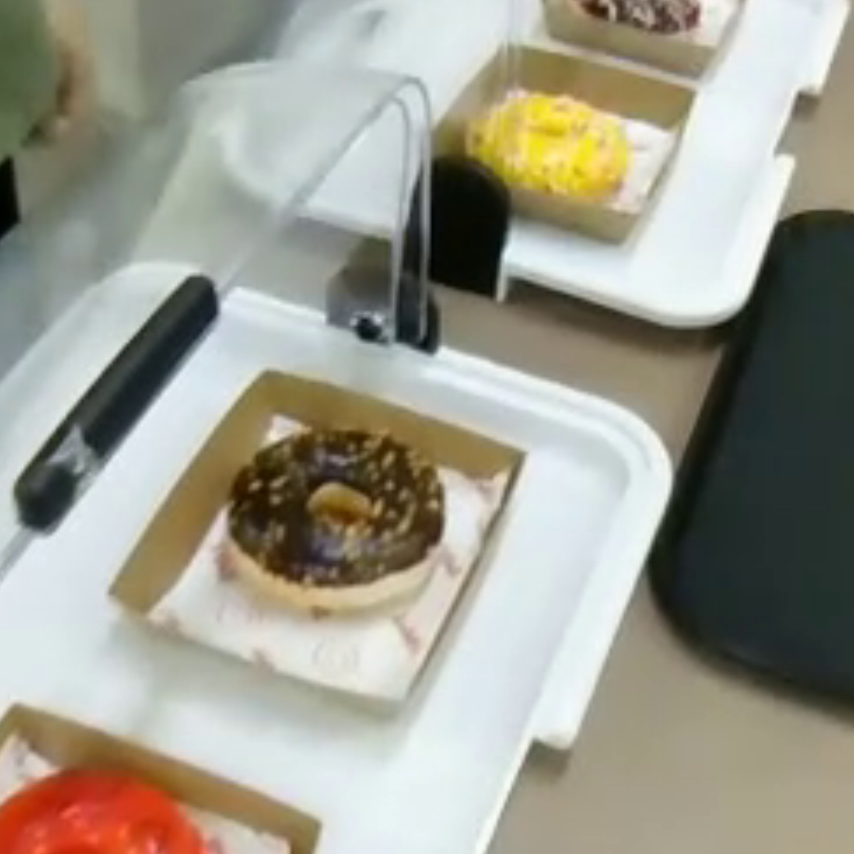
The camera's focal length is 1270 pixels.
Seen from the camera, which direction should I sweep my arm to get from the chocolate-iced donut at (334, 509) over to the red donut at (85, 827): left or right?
Left

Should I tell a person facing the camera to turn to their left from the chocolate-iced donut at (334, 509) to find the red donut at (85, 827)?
No

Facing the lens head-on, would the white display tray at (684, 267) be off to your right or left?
Left

